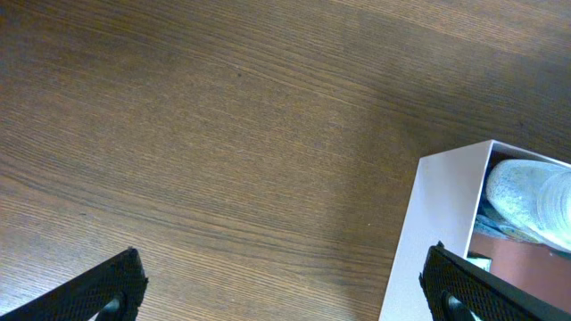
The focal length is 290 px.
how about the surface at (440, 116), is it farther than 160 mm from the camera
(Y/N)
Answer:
Y
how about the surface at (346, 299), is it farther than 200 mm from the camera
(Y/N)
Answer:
Y
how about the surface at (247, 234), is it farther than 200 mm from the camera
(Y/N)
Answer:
Y
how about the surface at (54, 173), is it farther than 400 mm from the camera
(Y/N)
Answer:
N
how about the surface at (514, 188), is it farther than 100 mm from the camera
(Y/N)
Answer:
Y
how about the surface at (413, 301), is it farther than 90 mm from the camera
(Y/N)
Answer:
Y
